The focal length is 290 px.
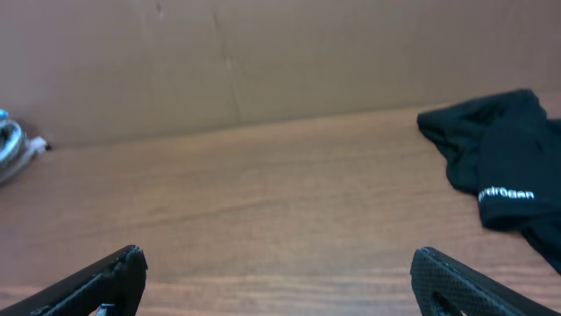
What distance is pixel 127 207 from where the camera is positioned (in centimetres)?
43.0

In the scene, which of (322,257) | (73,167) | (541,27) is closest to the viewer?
(322,257)

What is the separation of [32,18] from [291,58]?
50.9 centimetres

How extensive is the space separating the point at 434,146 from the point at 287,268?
30.4cm

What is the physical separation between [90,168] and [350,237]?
52.9 centimetres

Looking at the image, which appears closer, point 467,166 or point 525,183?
point 525,183

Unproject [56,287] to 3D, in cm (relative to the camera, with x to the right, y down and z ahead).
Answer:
(-5.0, 3.0, 6.4)

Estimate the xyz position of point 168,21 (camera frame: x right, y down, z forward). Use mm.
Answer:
(-205, -253, 529)

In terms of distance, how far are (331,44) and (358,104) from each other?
131mm

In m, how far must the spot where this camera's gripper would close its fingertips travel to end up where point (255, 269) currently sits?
0.219

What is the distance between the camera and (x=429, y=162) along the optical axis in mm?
405

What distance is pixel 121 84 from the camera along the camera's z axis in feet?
1.975

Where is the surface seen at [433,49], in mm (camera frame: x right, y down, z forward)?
(282, -195, 512)

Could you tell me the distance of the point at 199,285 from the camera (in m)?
0.290

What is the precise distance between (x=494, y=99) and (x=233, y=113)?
1.517 feet

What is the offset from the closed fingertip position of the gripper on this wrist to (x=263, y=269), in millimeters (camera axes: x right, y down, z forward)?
(-15, 82, 200)

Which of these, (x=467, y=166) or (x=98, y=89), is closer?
(x=467, y=166)

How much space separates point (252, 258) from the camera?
310mm

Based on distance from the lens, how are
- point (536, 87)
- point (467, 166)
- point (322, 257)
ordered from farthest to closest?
point (536, 87)
point (467, 166)
point (322, 257)

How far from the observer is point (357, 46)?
521 millimetres

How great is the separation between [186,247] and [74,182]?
1.099ft

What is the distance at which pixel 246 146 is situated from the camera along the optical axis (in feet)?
1.780

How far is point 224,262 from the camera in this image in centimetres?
31.0

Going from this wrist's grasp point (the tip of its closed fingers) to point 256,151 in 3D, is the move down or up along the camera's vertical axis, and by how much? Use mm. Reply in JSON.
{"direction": "up", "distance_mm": 45}

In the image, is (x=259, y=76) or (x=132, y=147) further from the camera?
(x=132, y=147)

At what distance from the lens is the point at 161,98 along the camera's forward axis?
610 millimetres

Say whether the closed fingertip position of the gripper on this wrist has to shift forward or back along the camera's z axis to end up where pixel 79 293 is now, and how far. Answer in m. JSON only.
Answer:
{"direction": "back", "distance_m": 0.030}
